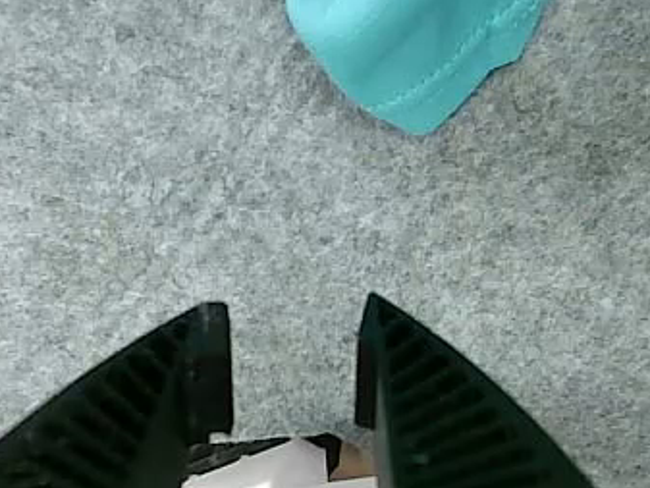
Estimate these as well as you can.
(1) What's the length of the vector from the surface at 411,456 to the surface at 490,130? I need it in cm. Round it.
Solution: Approx. 12 centimeters.
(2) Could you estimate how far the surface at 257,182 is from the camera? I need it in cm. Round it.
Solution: Approx. 21 centimeters.
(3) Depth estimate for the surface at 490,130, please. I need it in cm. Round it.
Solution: Approx. 21 centimeters.
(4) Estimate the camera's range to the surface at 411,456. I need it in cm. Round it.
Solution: Approx. 10 centimeters.
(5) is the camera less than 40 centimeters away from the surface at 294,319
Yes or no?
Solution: Yes.
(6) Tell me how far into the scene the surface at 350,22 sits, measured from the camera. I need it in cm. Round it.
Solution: Approx. 16 centimeters.
